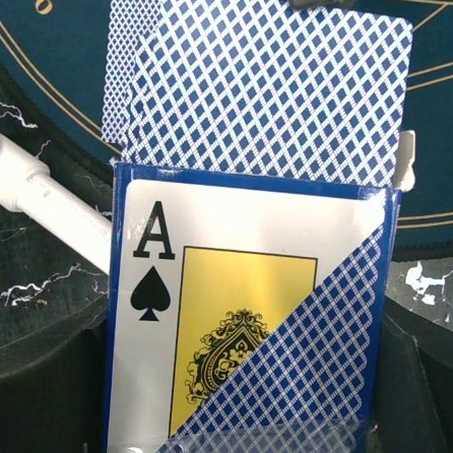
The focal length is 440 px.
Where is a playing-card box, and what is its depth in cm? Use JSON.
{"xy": [250, 254], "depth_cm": 10.1}
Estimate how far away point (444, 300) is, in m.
0.26
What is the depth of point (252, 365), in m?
0.10
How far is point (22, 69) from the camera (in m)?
0.27
